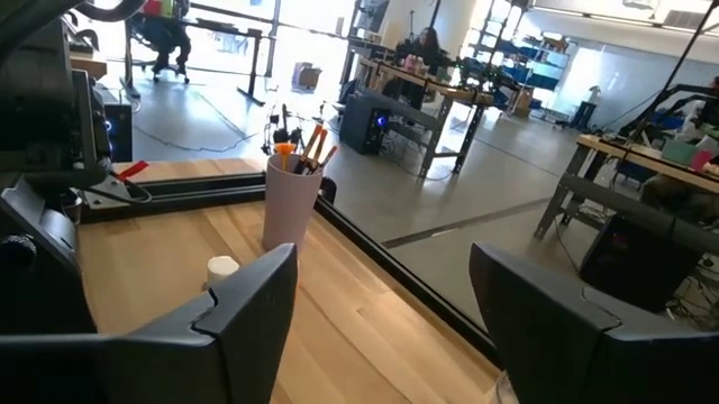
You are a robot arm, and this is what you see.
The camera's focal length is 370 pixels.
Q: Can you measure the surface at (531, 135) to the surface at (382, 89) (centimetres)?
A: 250.0
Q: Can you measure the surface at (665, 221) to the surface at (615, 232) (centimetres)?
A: 26.1
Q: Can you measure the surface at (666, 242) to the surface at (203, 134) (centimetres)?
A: 327.7
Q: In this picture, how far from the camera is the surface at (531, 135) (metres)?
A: 4.949
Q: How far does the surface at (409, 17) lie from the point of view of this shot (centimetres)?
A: 374.3
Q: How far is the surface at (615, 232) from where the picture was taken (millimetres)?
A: 2200
